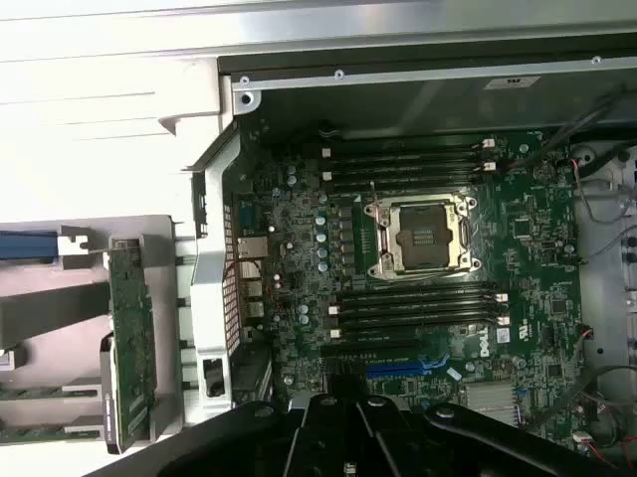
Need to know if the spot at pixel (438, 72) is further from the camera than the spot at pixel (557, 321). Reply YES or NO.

NO

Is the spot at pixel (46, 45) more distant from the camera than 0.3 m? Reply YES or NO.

YES

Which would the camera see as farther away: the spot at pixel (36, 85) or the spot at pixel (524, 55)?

spot at pixel (36, 85)

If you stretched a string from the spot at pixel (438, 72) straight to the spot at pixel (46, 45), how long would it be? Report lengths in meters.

0.376

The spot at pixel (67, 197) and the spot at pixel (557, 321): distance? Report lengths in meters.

0.474

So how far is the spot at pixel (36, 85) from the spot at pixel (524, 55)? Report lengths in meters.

0.417

